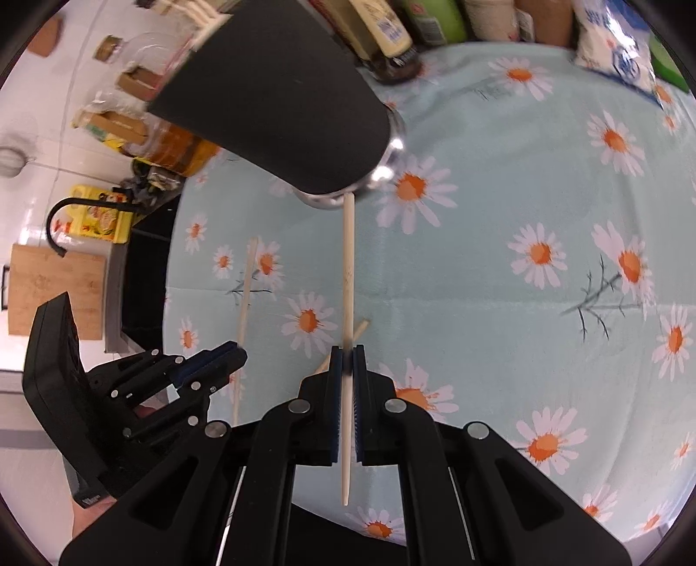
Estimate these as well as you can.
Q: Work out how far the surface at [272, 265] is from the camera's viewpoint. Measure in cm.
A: 24.6 cm
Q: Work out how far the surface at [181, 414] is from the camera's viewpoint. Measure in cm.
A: 13.2 cm
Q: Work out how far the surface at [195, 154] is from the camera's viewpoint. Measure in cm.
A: 33.7 cm
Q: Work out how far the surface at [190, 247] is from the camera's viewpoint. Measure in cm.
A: 33.9 cm
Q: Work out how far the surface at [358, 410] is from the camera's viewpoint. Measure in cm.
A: 8.1 cm
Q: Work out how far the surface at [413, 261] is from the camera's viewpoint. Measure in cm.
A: 17.9 cm
